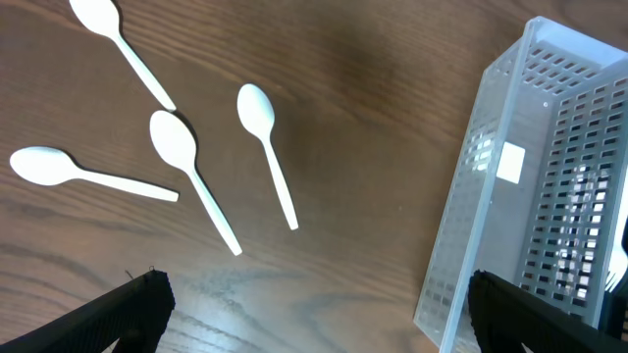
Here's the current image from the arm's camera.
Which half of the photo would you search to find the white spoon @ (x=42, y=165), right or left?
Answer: left
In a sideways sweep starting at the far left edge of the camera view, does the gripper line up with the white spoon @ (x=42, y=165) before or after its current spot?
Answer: before
